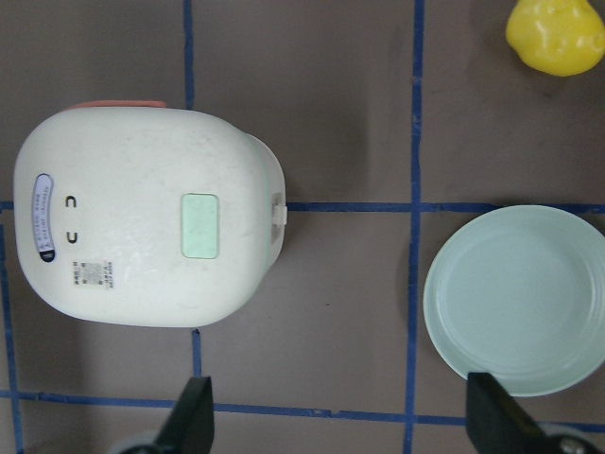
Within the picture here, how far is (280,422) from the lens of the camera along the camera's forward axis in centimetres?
51.8

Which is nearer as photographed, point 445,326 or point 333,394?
point 445,326

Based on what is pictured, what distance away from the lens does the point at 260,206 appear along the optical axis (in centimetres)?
32.1

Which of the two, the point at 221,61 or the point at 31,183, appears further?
the point at 221,61

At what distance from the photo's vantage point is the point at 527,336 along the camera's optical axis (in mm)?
471

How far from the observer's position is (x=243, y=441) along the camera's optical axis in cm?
52.6

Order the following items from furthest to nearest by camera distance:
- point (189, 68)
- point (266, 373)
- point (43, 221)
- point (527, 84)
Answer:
point (266, 373)
point (189, 68)
point (527, 84)
point (43, 221)

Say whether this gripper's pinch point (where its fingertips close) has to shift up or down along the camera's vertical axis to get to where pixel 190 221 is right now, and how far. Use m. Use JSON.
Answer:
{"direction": "up", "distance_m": 0.062}

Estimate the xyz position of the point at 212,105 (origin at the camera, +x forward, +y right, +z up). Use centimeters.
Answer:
(48.1, -10.6, 13.1)

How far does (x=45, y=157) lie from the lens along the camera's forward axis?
31.4cm

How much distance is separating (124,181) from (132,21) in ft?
0.872

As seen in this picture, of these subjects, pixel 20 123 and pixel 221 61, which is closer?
pixel 221 61

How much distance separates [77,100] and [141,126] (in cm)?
25.1

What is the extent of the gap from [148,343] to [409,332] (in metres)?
0.308

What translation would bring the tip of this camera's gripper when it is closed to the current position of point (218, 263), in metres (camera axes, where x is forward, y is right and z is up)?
(0.151, -0.074, 0.032)

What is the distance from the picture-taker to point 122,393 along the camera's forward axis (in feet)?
1.757

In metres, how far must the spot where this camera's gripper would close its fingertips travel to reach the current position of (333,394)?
0.374

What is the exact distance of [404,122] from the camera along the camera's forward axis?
463 millimetres

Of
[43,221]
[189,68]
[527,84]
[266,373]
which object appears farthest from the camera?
[266,373]

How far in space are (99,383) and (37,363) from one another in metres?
0.085

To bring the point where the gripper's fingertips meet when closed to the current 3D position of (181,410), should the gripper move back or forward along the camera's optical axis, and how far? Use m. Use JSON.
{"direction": "back", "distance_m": 0.036}

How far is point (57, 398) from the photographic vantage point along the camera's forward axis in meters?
0.546

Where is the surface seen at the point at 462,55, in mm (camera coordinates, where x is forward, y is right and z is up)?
(449, 159, 174)

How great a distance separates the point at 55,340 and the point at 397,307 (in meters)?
0.417

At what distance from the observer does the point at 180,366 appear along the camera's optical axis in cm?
52.3

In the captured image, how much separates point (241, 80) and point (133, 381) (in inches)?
14.93

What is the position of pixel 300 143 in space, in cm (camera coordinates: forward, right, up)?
(47.6, -0.9, 8.8)
